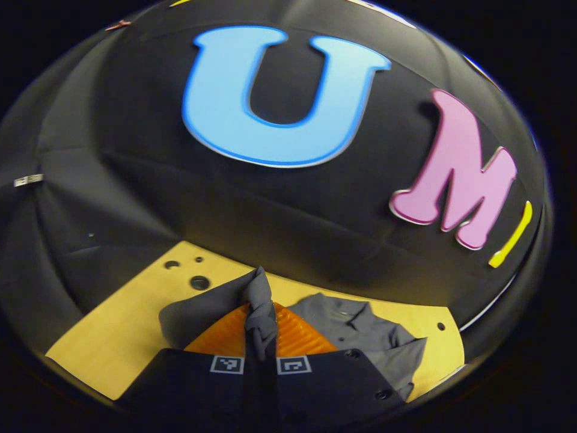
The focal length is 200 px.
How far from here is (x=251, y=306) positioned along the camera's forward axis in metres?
0.125

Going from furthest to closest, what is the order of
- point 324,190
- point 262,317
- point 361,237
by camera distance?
point 361,237
point 324,190
point 262,317

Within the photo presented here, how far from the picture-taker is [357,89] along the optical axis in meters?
0.218

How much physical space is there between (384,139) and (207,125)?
289mm

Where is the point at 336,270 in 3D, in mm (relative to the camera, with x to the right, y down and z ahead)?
(117, 145, 437)

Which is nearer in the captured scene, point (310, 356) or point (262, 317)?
point (310, 356)

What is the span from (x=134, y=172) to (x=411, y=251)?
26.54 inches

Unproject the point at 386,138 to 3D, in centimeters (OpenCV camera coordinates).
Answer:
(15.9, -13.9, 25.3)

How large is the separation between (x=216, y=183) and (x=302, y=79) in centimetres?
25.9

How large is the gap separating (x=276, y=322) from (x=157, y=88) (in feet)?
1.492

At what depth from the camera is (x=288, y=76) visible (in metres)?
0.219

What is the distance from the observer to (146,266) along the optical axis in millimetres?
397

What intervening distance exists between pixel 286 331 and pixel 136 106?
49.4cm

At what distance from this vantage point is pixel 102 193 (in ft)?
1.113

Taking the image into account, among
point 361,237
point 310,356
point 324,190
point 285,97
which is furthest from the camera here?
point 361,237

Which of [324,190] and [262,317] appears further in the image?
[324,190]

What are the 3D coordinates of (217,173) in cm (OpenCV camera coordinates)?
(-12.8, -9.0, 32.7)

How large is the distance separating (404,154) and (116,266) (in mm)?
823

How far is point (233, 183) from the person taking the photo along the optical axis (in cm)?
33.4

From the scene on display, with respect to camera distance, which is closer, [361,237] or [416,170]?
[416,170]

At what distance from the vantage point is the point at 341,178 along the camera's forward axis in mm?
301

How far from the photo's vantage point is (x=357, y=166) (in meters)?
0.286

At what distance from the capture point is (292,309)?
0.416 metres
